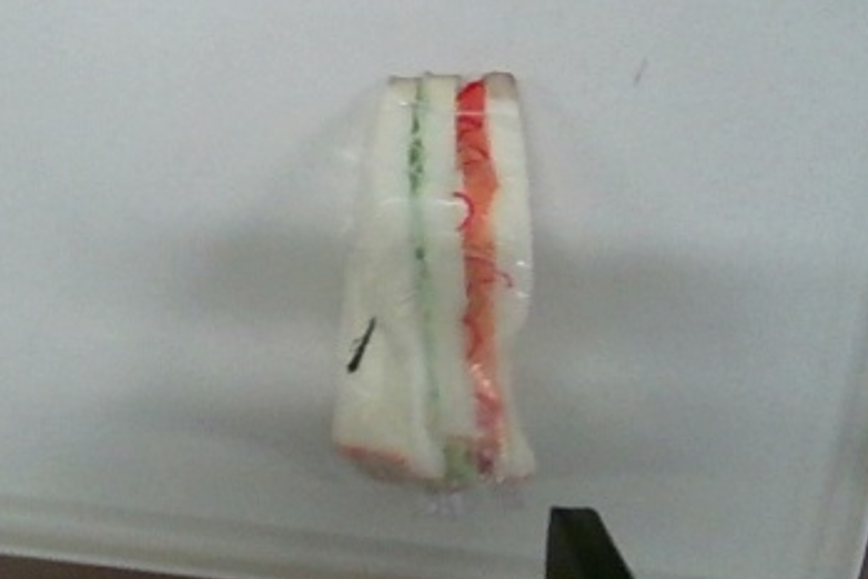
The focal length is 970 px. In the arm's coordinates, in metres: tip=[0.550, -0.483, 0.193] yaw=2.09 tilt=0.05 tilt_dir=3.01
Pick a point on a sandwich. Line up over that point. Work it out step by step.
Sandwich: pixel (440, 280)
Spot straight below the gripper: (290, 287)
Gap right in the image ≈ 0.050 m
Gap up in the image ≈ 0.008 m
Image right, in the arm's axes = (cos(yaw), sin(yaw)) = (cos(2.09), sin(2.09)) = (-0.496, 0.868)
Image up, in the arm's axes = (-sin(yaw), cos(yaw)) = (-0.868, -0.496)
Move = gap right × image right + gap up × image up = 0.050 × (-0.496, 0.868) + 0.008 × (-0.868, -0.496) = (-0.032, 0.039) m
Goal = tip + move = (0.550, -0.483) + (-0.032, 0.039) = (0.518, -0.444) m
Length of the move = √((-0.032)² + 0.039²) = 0.050 m
Already lined up (within 0.02 m)? 0.050 ≥ 0.02, so no
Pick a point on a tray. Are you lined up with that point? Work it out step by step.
Tray: pixel (113, 48)
Spot straight below the gripper: (290, 287)
Gap right in the image ≈ -0.060 m
Gap up in the image ≈ 0.086 m
Image right, in the arm's axes = (cos(yaw), sin(yaw)) = (cos(2.09), sin(2.09)) = (-0.496, 0.868)
Image up, in the arm's axes = (-sin(yaw), cos(yaw)) = (-0.868, -0.496)
Move = gap right × image right + gap up × image up = -0.060 × (-0.496, 0.868) + 0.086 × (-0.868, -0.496) = (-0.045, -0.095) m
Goal = tip + move = (0.550, -0.483) + (-0.045, -0.095) = (0.505, -0.578) m
Length of the move = √((-0.045)² + (-0.095)²) = 0.105 m
Lined up (within 0.02 m)? 0.105 ≥ 0.02, so no
